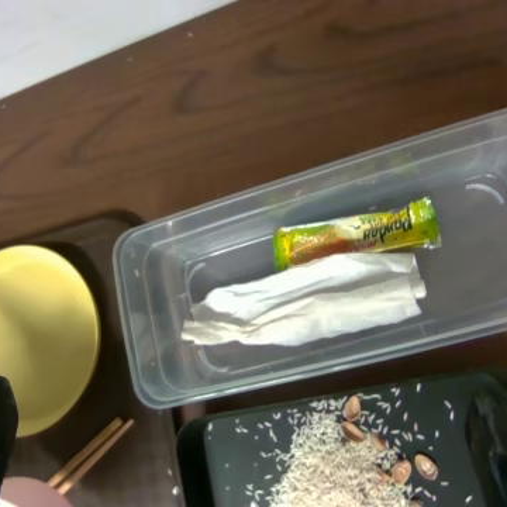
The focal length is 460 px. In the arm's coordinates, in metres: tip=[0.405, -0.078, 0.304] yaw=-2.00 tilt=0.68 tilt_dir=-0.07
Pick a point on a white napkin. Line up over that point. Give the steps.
White napkin: at (347, 293)
Where the gripper would land: (332, 364)
Gap right in the image: about 0.014 m
Gap up in the image: about 0.055 m
Image right, in the arm's axes = (cos(yaw), sin(yaw)) = (cos(-2.00), sin(-2.00)) = (-0.416, -0.909)
Image up, in the arm's axes = (-sin(yaw), cos(yaw)) = (0.909, -0.416)
Move = gap right * image right + gap up * image up = 0.014 * (-0.416, -0.909) + 0.055 * (0.909, -0.416) = (0.044, -0.036) m
New position = tip + move = (0.405, -0.078) + (0.044, -0.036) = (0.449, -0.114) m
Distance to move = sqrt(0.044^2 + (-0.036)^2) = 0.057 m
Lined up before the move (within 0.02 m)? 0.057 >= 0.02, so no
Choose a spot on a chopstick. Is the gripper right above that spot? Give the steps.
Chopstick: at (62, 480)
Where the gripper would land: (332, 364)
Gap right in the image: about -0.255 m
Gap up in the image: about -0.113 m
Image right, in the arm's axes = (cos(yaw), sin(yaw)) = (cos(-2.00), sin(-2.00)) = (-0.416, -0.909)
Image up, in the arm's axes = (-sin(yaw), cos(yaw)) = (0.909, -0.416)
Move = gap right * image right + gap up * image up = -0.255 * (-0.416, -0.909) + (-0.113) * (0.909, -0.416) = (0.003, 0.279) m
New position = tip + move = (0.405, -0.078) + (0.003, 0.279) = (0.408, 0.201) m
Distance to move = sqrt(0.003^2 + 0.279^2) = 0.279 m
Lined up (within 0.02 m)? 0.279 >= 0.02, so no
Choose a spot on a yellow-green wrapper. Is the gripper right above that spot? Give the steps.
Yellow-green wrapper: at (403, 227)
Where the gripper would land: (332, 364)
Gap right in the image: about 0.060 m
Gap up in the image: about 0.108 m
Image right, in the arm's axes = (cos(yaw), sin(yaw)) = (cos(-2.00), sin(-2.00)) = (-0.416, -0.909)
Image up, in the arm's axes = (-sin(yaw), cos(yaw)) = (0.909, -0.416)
Move = gap right * image right + gap up * image up = 0.060 * (-0.416, -0.909) + 0.108 * (0.909, -0.416) = (0.073, -0.099) m
New position = tip + move = (0.405, -0.078) + (0.073, -0.099) = (0.478, -0.177) m
Distance to move = sqrt(0.073^2 + (-0.099)^2) = 0.123 m
Lined up (within 0.02 m)? 0.123 >= 0.02, so no
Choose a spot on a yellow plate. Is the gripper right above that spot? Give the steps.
Yellow plate: at (21, 317)
Where the gripper would land: (332, 364)
Gap right in the image: about -0.317 m
Gap up in the image: about 0.041 m
Image right, in the arm's axes = (cos(yaw), sin(yaw)) = (cos(-2.00), sin(-2.00)) = (-0.416, -0.909)
Image up, in the arm's axes = (-sin(yaw), cos(yaw)) = (0.909, -0.416)
Move = gap right * image right + gap up * image up = -0.317 * (-0.416, -0.909) + 0.041 * (0.909, -0.416) = (0.169, 0.271) m
New position = tip + move = (0.405, -0.078) + (0.169, 0.271) = (0.574, 0.193) m
Distance to move = sqrt(0.169^2 + 0.271^2) = 0.319 m
Lined up (within 0.02 m)? 0.319 >= 0.02, so no
